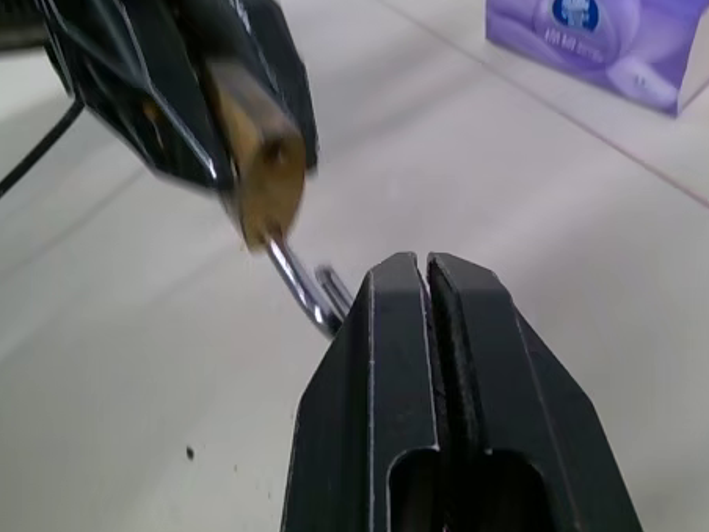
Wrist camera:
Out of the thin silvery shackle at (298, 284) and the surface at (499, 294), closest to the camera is the surface at (499, 294).
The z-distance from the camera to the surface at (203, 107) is 4.0 in.
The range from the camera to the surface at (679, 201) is 9.9 in.
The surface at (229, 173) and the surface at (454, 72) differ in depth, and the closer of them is the surface at (229, 173).
